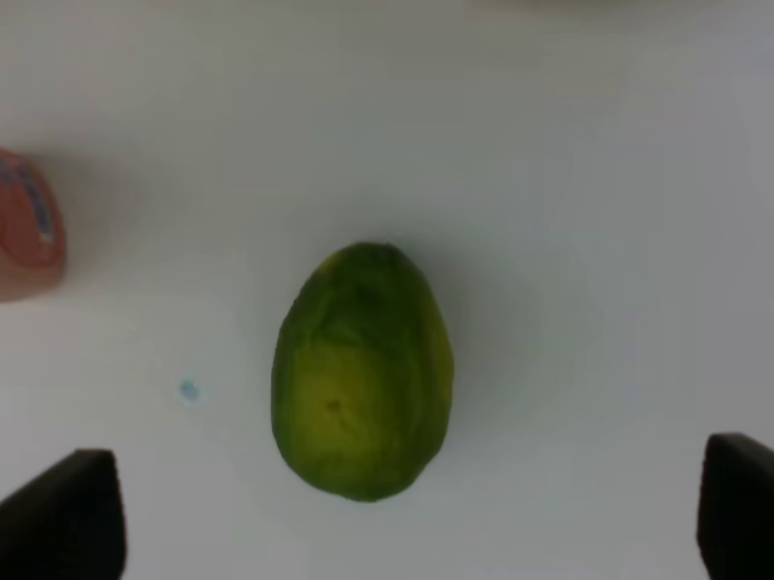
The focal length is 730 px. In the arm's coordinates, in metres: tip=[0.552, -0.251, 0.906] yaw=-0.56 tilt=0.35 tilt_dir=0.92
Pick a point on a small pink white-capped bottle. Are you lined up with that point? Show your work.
Small pink white-capped bottle: at (23, 228)
Spot straight below the gripper: (374, 373)
Error right in the image ≈ -0.116 m
Error up in the image ≈ 0.043 m
Image right, in the arm's axes = (cos(yaw), sin(yaw)) = (cos(-0.56), sin(-0.56)) = (0.847, -0.531)
Image up, in the arm's axes = (-sin(yaw), cos(yaw)) = (0.531, 0.847)
Move = error right × image right + error up × image up = -0.116 × (0.847, -0.531) + 0.043 × (0.531, 0.847) = (-0.075, 0.098) m
Target = tip + move = (0.552, -0.251) + (-0.075, 0.098) = (0.477, -0.153) m
Length of the move = √((-0.075)² + 0.098²) = 0.123 m
Lined up (within 0.02 m)? 0.123 ≥ 0.02, so no
